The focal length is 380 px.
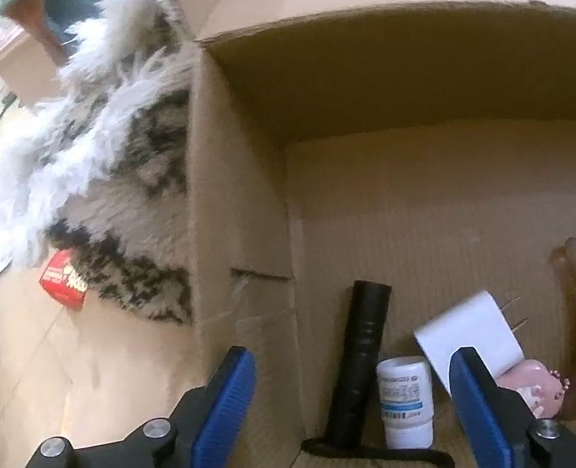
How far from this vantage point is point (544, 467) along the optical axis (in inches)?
2.04

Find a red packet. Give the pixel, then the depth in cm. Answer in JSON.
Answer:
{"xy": [65, 277], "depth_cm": 81.2}

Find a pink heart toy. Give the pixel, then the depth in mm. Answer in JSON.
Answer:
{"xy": [533, 385], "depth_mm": 151}

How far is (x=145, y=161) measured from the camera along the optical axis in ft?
0.64

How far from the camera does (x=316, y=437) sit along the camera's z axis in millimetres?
186

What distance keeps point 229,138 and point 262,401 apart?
0.10 meters

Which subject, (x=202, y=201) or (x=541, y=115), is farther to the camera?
(x=541, y=115)

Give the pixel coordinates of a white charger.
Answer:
[471, 342]

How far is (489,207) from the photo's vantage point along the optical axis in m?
0.18

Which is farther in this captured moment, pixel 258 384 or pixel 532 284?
pixel 532 284

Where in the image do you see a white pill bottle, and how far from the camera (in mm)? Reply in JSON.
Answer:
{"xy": [406, 410], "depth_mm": 159}

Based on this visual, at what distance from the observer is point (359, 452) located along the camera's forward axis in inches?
6.46

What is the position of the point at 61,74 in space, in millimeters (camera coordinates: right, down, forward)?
(-207, -140, 275)

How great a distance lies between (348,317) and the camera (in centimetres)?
19.7

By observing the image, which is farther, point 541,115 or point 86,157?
point 86,157

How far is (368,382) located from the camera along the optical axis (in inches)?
6.87

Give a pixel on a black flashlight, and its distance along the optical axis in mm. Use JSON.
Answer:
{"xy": [363, 357], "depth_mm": 176}

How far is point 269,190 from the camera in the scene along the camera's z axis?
0.19 metres

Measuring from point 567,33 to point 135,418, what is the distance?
0.31 meters

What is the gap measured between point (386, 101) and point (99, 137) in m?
0.17

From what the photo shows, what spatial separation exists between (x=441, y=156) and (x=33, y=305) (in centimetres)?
119.2

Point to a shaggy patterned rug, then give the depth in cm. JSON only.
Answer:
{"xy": [127, 128], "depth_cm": 19.4}

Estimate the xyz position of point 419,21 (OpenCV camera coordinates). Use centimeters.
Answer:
(4.3, -7.6, 11.3)
